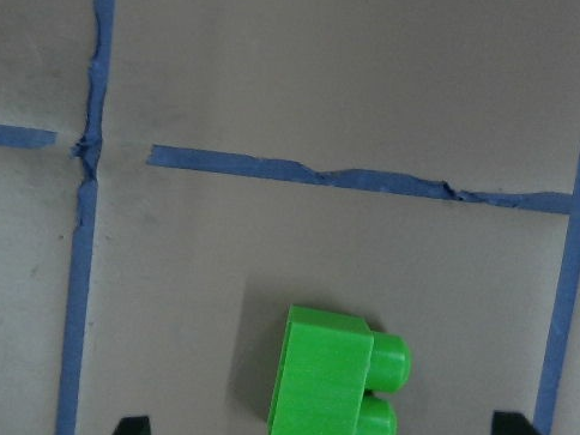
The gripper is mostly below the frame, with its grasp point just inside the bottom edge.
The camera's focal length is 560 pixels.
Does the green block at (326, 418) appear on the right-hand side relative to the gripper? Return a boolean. true
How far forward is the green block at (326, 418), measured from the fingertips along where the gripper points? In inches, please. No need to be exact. about 3 inches
